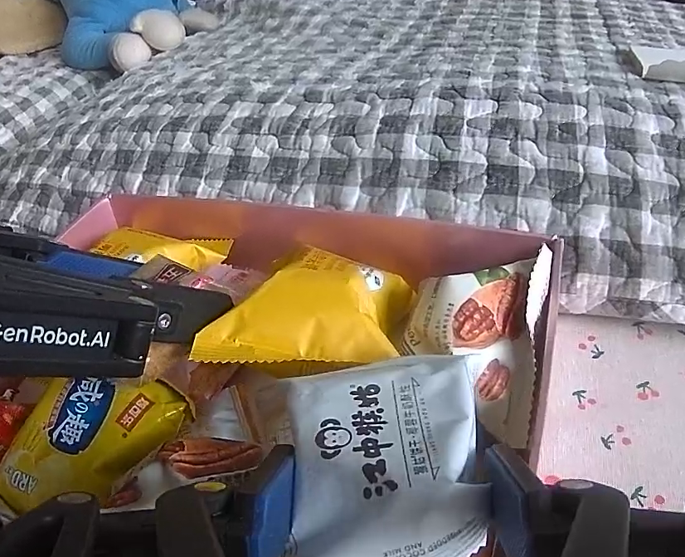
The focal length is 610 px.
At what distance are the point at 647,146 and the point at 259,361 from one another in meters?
0.226

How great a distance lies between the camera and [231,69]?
18.96 inches

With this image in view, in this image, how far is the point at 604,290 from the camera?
27.4 cm

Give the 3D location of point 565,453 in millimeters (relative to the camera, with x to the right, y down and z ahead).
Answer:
(87, 68, 225)

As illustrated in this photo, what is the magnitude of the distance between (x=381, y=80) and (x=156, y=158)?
15.5 cm

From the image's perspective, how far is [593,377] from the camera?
0.840 feet

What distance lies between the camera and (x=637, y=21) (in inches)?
20.08

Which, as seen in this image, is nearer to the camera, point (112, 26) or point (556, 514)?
point (556, 514)

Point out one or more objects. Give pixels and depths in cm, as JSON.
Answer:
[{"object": "pale blue packet", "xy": [379, 464], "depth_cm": 12.9}, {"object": "blue label", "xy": [89, 432], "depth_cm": 20.1}, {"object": "pecan packet", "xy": [480, 324], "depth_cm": 21.5}]

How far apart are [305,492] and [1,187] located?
1.340 feet

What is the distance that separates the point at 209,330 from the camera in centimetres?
19.5

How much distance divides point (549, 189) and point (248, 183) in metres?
0.167

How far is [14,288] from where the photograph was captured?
4.45 inches

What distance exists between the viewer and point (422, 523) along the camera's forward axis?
0.117 meters

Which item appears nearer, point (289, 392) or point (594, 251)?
point (289, 392)

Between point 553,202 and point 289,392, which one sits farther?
point 553,202

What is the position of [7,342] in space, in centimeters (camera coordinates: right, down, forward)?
(-6.9, 1.2, 11.3)

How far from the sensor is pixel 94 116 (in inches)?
17.66
